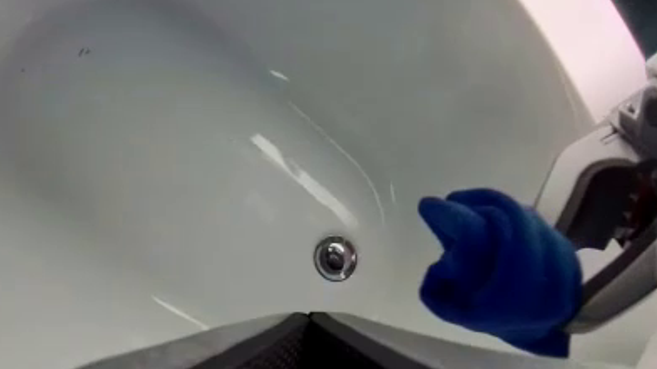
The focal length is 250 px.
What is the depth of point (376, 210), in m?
0.40
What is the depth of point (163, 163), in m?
0.32
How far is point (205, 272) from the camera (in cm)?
30.8
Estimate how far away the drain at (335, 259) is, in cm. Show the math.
Physical size ≈ 6.4 cm
Opposite edges: (335, 237), (335, 280)
Size in pixels = 280 - 237 = 43 px
Depth = focal length * physical size / size in pixels = 250 * 6.4 / 43 = 37.2 cm
